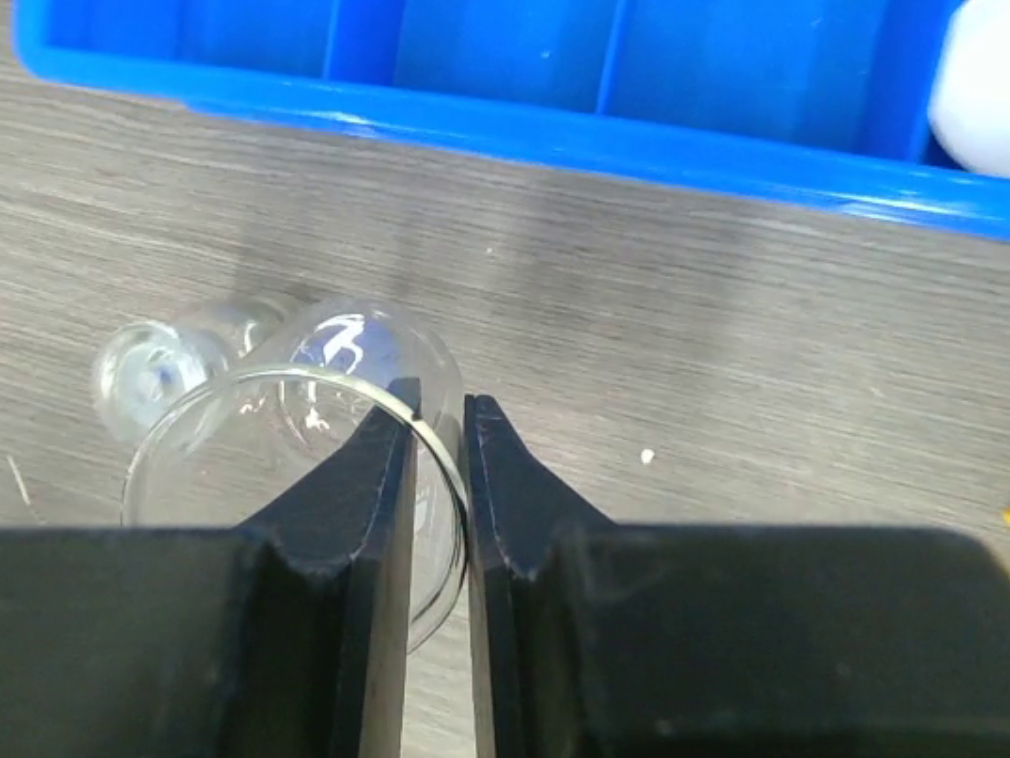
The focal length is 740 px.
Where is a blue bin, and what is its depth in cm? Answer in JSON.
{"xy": [698, 31], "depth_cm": 24.9}
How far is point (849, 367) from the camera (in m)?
0.254
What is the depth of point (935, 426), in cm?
25.0
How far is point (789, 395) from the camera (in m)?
0.260
